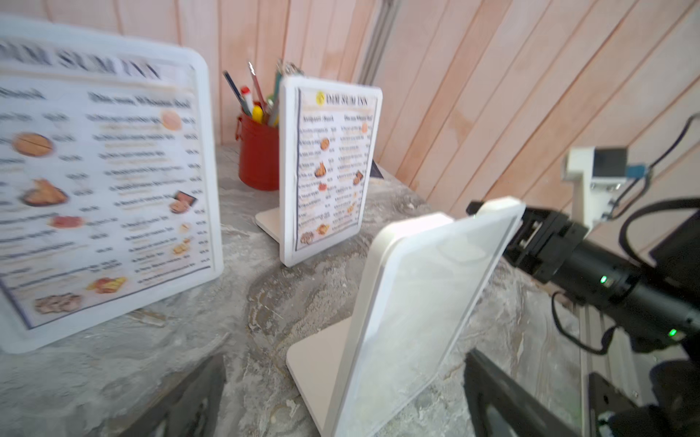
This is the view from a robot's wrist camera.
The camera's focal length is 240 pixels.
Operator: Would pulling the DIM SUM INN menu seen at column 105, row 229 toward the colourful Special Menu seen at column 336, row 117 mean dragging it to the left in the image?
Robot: no
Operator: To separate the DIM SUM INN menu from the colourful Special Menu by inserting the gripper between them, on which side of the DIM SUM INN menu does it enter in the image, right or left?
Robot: right
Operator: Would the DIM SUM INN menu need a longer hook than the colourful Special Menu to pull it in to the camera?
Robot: no
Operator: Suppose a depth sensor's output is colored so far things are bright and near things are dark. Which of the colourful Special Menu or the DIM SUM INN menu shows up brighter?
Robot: the colourful Special Menu
